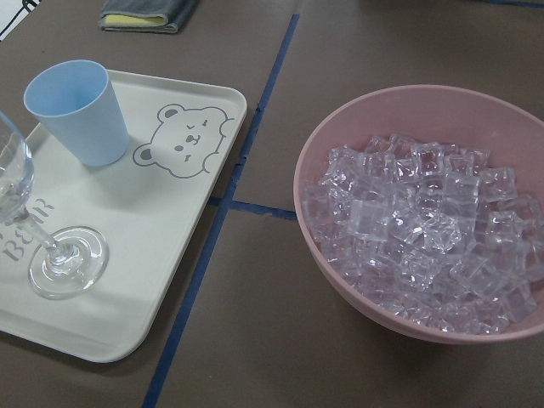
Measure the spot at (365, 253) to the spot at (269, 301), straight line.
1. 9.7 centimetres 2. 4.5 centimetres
1. 9.7 centimetres
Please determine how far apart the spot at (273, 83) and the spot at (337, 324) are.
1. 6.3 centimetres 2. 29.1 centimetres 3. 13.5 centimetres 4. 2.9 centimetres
2. 29.1 centimetres
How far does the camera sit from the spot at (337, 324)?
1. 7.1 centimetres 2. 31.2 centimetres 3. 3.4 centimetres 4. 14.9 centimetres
2. 31.2 centimetres
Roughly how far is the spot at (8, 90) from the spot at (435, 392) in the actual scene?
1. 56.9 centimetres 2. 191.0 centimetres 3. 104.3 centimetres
1. 56.9 centimetres
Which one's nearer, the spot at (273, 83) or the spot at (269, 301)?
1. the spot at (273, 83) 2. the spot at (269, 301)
2. the spot at (269, 301)
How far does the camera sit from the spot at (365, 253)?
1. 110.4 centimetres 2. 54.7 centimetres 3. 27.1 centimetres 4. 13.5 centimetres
3. 27.1 centimetres
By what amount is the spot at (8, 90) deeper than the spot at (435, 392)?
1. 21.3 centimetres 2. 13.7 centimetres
1. 21.3 centimetres
